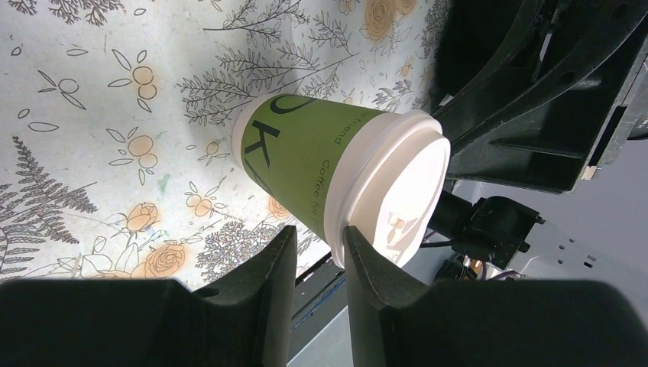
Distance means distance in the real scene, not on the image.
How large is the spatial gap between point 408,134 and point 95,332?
0.132 metres

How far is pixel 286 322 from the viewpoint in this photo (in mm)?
108

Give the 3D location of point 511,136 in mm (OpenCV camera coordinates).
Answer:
(109, -30, 192)

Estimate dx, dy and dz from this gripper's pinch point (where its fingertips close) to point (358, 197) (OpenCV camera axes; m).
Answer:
(0.016, -0.014, -0.009)

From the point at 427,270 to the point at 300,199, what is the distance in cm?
63.6

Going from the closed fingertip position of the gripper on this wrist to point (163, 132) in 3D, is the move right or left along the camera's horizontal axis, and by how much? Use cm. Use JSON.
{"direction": "left", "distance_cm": 8.8}

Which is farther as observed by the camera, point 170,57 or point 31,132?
point 170,57

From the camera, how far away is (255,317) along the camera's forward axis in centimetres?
6.2

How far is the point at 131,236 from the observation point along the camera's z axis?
0.630 ft

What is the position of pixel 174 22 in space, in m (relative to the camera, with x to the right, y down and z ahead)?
(-0.076, -0.083, 0.163)

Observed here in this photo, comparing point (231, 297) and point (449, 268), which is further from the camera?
point (449, 268)

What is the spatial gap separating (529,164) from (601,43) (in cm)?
7.0

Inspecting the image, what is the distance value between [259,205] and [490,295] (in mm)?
237

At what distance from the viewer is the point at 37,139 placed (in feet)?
0.468

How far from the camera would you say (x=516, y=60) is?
0.194 metres

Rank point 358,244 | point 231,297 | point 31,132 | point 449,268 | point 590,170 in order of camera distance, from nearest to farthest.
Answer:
1. point 231,297
2. point 358,244
3. point 31,132
4. point 590,170
5. point 449,268

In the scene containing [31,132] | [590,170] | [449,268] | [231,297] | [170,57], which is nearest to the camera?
[231,297]

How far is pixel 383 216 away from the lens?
148mm

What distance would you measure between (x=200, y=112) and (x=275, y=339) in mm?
149

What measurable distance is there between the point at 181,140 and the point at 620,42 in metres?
0.225

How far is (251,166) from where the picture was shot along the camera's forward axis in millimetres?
202

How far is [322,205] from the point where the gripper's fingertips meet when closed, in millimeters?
11

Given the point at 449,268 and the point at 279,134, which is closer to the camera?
the point at 279,134

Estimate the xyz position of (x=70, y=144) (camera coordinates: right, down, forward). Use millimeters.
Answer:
(-119, -20, 152)

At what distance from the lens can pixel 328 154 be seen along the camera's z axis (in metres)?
0.152

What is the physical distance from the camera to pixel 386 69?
31.1 cm

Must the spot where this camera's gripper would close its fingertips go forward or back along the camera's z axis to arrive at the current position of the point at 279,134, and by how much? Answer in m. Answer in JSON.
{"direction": "forward", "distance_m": 0.029}
